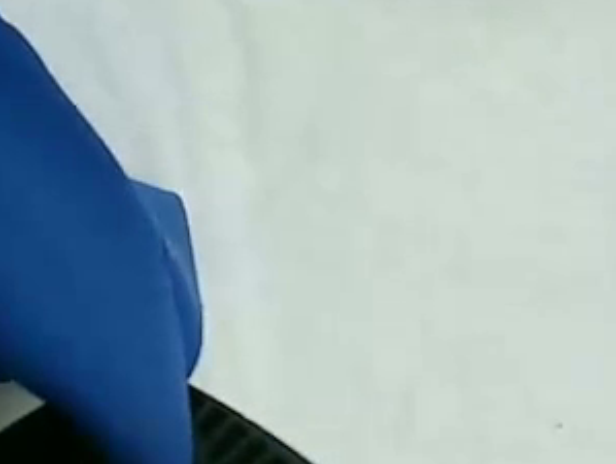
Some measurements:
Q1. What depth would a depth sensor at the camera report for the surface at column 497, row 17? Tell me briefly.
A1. The z-distance from the camera to the surface at column 497, row 17 is 16.3 centimeters.

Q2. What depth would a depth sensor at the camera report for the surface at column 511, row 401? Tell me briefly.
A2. The z-distance from the camera to the surface at column 511, row 401 is 16.4 centimeters.

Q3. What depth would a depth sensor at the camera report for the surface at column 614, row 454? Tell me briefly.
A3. The z-distance from the camera to the surface at column 614, row 454 is 16.8 centimeters.

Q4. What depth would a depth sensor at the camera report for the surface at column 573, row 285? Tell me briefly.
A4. The z-distance from the camera to the surface at column 573, row 285 is 16.6 centimeters.

